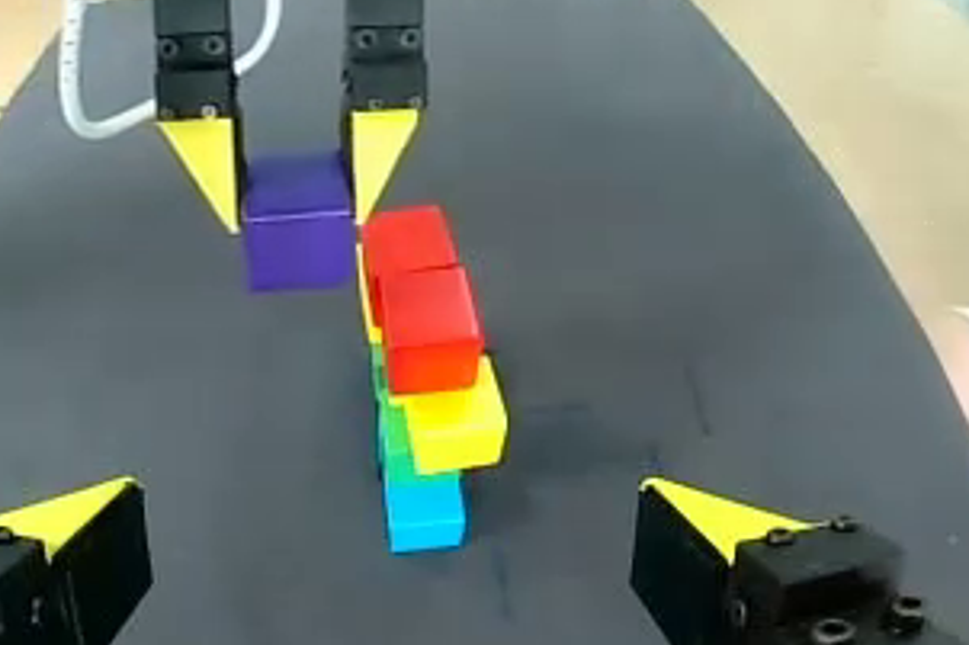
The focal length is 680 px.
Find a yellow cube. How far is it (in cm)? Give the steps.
Pixel: (454, 428)
Edges: (408, 434), (501, 406)
Apparent size = sqrt((501 - 408)^2 + (434 - 406)^2) = 97 px
Real size: about 3.2 cm
Depth = focal length * real size / apparent size = 680 * 3.2 / 97 = 22.4 cm
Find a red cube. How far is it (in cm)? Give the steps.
Pixel: (434, 325)
Edges: (424, 270), (438, 391)
Apparent size = sqrt((438 - 424)^2 + (391 - 270)^2) = 122 px
Real size: about 4.0 cm
Depth = focal length * real size / apparent size = 680 * 4.0 / 122 = 22.3 cm
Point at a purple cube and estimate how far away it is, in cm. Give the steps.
Pixel: (300, 229)
Edges: (293, 160), (301, 288)
Apparent size = sqrt((301 - 293)^2 + (288 - 160)^2) = 128 px
Real size: about 3.8 cm
Depth = focal length * real size / apparent size = 680 * 3.8 / 128 = 20.2 cm
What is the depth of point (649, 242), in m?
0.404
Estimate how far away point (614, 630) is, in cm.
24.2
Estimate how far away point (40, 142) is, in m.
0.488
